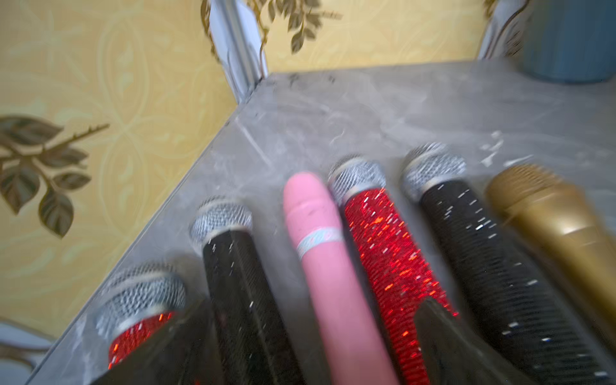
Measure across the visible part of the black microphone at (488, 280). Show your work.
Real size ≈ 4.3 cm
Endpoints: (465, 296), (528, 255)
Size in pixels = √((528 − 465)² + (296 − 255)²) = 75 px
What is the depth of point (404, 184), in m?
0.192
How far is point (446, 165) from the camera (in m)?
0.169
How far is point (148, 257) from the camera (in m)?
0.209
